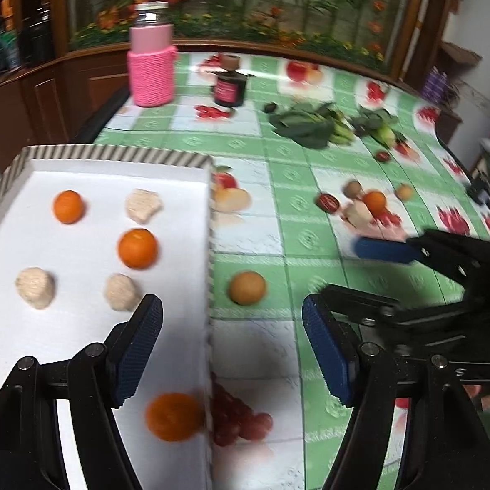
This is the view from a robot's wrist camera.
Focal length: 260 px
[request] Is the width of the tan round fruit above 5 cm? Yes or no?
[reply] No.
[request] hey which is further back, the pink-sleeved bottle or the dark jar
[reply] the dark jar
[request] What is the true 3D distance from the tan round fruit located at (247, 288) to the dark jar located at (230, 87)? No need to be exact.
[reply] Approximately 35 cm.
